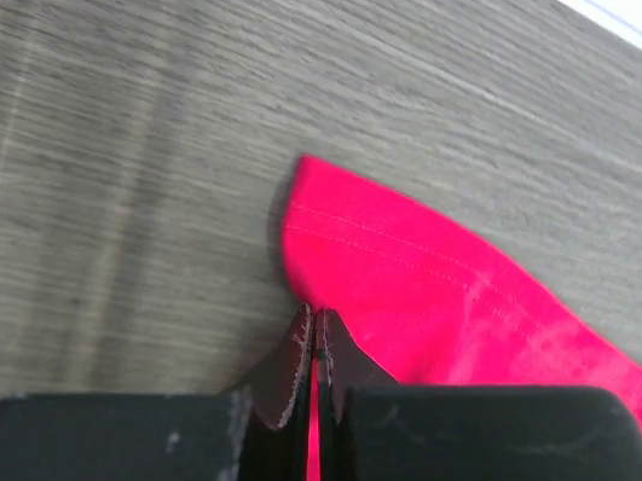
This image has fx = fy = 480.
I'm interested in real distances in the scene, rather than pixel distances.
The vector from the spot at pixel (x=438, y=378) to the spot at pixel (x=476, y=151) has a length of 3 inches.
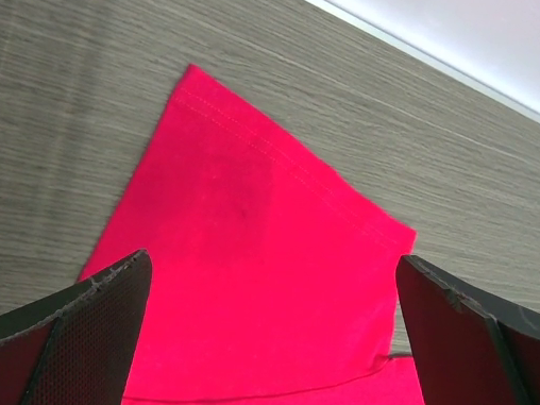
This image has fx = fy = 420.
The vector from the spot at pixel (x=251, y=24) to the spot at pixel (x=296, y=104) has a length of 2 inches.
